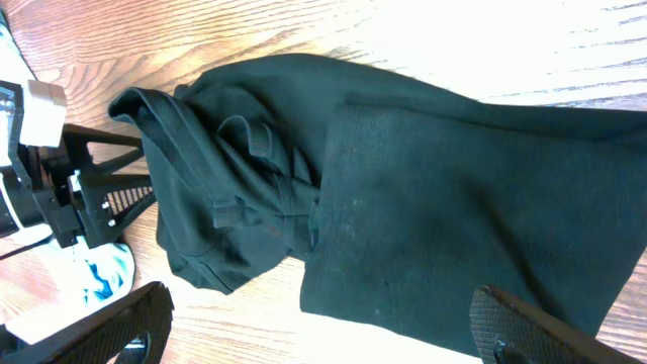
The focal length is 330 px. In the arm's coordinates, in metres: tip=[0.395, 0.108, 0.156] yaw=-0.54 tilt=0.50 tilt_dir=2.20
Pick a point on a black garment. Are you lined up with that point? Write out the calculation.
Black garment: pixel (435, 193)
Where the gripper would land: (418, 187)
Error right in the picture: about 0.011 m
Error up in the picture: about -0.003 m
Picture right, in the arm's axes = (cos(yaw), sin(yaw)) = (cos(-0.54), sin(-0.54)) = (0.858, -0.514)
Picture up, in the arm's axes = (-sin(yaw), cos(yaw)) = (0.514, 0.858)
Move = error right * picture right + error up * picture up = 0.011 * (0.858, -0.514) + (-0.003) * (0.514, 0.858) = (0.008, -0.008) m
Goal = tip + move = (0.395, 0.108) + (0.008, -0.008) = (0.403, 0.100) m
Length of the move = sqrt(0.008^2 + (-0.008)^2) = 0.011 m
Lined up (within 0.02 m)? 0.011 < 0.02, so yes
